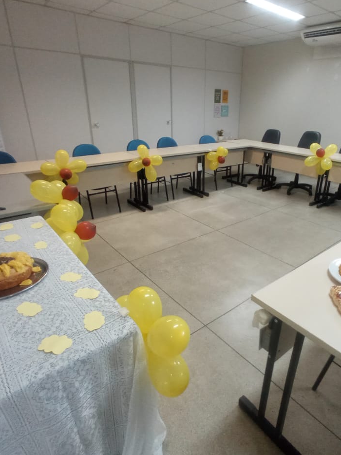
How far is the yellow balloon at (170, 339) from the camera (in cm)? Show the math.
Opposite edges: (146, 337), (190, 337)
Physical size ≈ 15.8 cm
Size in pixels = 190 - 146 = 44 px
Focal length ≈ 270 px
Distance from the camera = focal length * physical size / size in pixels = 270 * 15.8 / 44 = 97.0 cm
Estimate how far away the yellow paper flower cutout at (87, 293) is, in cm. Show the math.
Opposite edges: (74, 293), (100, 293)
Physical size ≈ 9.8 cm
Size in pixels = 100 - 74 = 26 px
Distance from the camera = focal length * physical size / size in pixels = 270 * 9.8 / 26 = 101.8 cm
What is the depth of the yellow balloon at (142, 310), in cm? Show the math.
Opposite edges: (144, 286), (144, 335)
Physical size ≈ 20.3 cm
Size in pixels = 335 - 286 = 49 px
Distance from the camera = focal length * physical size / size in pixels = 270 * 20.3 / 49 = 111.9 cm
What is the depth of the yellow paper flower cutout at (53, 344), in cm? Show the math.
Opposite edges: (40, 343), (71, 345)
Physical size ≈ 9.6 cm
Size in pixels = sqrt((71 - 40)^2 + (345 - 343)^2) = 31 px
Distance from the camera = focal length * physical size / size in pixels = 270 * 9.6 / 31 = 83.6 cm
